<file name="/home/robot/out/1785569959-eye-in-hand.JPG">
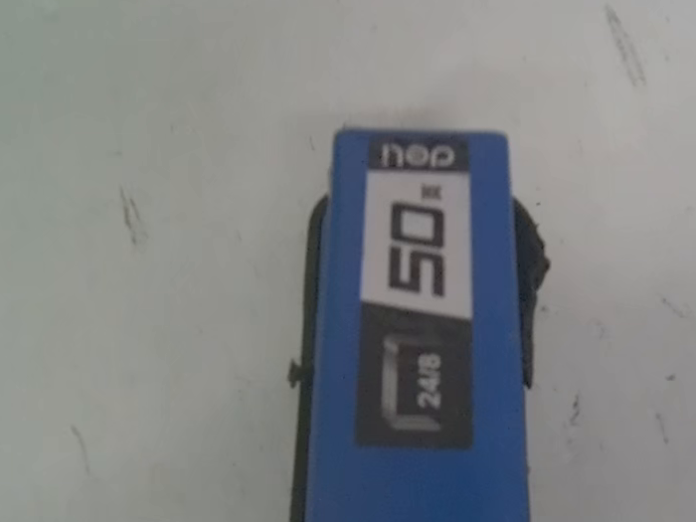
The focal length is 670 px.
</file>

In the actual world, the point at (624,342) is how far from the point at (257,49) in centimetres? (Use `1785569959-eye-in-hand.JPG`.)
9
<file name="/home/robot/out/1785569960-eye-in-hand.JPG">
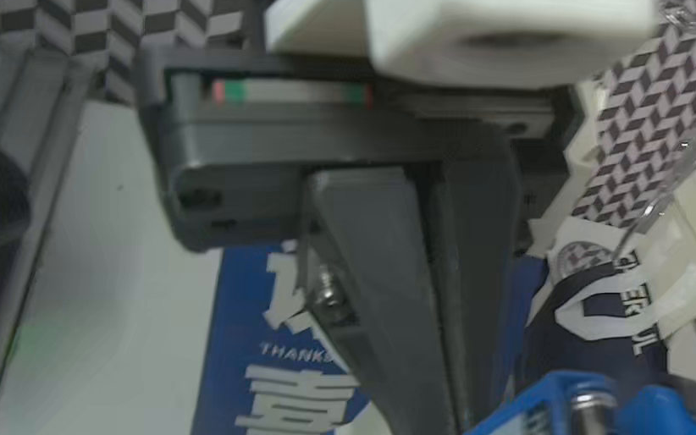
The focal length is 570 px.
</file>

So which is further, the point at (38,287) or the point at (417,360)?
point at (38,287)
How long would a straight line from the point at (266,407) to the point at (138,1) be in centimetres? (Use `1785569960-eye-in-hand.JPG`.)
41
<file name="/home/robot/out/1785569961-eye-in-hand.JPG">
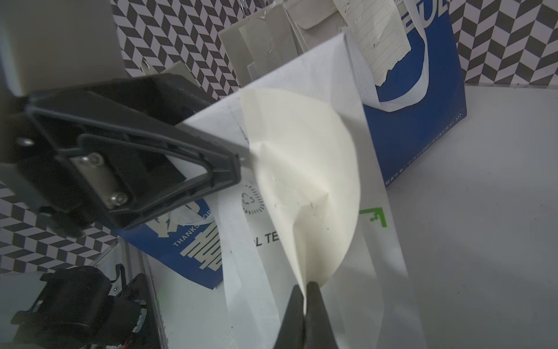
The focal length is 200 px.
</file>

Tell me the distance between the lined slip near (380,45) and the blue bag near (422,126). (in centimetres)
13
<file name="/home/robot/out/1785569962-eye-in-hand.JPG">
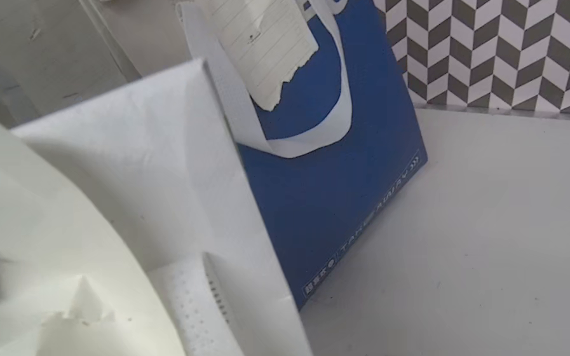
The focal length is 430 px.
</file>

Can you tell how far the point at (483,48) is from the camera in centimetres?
48
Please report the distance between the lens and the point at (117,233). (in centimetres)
11
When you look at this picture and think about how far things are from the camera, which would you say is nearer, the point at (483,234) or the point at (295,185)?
point at (295,185)
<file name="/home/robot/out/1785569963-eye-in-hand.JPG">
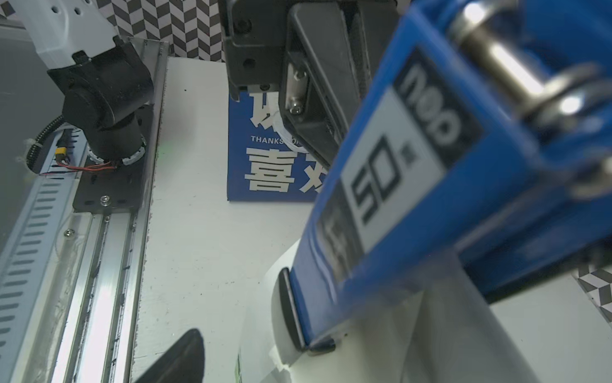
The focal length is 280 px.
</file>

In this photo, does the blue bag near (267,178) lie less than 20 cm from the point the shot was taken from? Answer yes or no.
no
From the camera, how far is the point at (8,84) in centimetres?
42
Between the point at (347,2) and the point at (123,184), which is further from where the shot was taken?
point at (123,184)
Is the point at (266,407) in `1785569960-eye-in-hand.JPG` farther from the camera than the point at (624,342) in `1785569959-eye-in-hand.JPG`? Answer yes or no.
yes
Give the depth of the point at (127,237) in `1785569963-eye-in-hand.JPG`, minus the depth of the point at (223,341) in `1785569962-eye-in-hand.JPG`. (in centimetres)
24
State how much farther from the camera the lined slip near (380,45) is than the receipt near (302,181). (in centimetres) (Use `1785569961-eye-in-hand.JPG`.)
16
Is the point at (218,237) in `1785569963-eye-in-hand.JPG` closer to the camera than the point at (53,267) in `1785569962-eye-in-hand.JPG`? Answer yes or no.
no
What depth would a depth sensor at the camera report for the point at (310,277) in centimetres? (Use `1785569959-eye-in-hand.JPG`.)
12
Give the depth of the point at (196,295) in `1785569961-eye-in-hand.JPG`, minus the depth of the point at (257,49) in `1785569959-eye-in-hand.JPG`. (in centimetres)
18
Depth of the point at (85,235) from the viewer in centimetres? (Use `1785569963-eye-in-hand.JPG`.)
33
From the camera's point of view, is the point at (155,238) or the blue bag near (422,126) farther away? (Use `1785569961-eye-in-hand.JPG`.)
blue bag near (422,126)
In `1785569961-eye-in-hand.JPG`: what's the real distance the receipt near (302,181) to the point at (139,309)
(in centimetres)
43
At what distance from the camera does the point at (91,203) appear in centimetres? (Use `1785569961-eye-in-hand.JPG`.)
11
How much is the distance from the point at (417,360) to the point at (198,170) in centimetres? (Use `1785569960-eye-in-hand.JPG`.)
6
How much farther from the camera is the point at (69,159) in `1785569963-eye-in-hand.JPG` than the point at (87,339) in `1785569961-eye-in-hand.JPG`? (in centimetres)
9
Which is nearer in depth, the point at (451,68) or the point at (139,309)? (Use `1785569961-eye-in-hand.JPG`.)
point at (451,68)
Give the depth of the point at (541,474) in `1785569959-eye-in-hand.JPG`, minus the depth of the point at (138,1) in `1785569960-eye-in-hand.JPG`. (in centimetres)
-53
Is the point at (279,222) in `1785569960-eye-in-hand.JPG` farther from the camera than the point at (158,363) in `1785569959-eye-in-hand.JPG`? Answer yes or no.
yes
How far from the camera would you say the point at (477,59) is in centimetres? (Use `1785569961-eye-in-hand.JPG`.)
37
